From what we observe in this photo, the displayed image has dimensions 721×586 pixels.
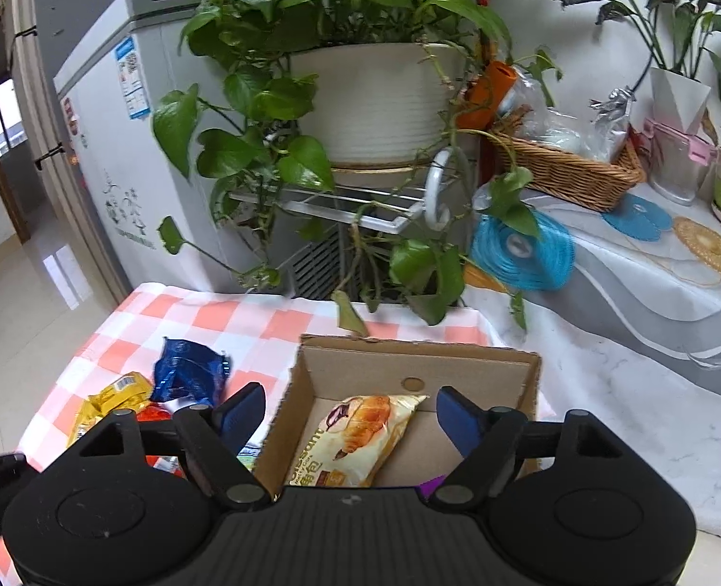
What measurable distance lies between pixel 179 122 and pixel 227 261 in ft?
0.89

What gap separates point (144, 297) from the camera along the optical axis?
51.3cm

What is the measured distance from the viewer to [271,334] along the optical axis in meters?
0.42

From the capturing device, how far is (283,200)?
14.02 inches

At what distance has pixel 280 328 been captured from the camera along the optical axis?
1.416 ft

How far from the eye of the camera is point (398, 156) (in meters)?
0.33

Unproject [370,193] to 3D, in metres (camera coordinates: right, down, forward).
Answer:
(0.010, -0.101, 0.348)

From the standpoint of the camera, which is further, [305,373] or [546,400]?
[546,400]

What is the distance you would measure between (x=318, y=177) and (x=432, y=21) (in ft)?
0.67

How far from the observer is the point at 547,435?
3.08 inches

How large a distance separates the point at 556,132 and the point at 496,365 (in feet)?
0.86

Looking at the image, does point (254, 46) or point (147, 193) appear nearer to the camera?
point (254, 46)

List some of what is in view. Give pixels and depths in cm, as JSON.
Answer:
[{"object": "potted plant", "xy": [374, 101], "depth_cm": 28.7}, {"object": "croissant pack", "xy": [360, 434], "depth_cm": 24.2}, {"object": "wicker basket", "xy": [565, 169], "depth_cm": 31.2}, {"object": "blue packet", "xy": [183, 369], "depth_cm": 31.1}, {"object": "open cardboard box", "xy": [423, 358], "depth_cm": 26.7}, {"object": "white fridge", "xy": [104, 173], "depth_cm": 51.7}]

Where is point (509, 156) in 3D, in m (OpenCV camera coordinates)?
(0.147, -0.135, 0.309)

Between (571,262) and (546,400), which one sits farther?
(546,400)

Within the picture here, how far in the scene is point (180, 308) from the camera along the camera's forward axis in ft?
1.56

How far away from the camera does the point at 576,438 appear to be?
0.227ft

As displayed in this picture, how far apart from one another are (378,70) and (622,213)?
311 mm
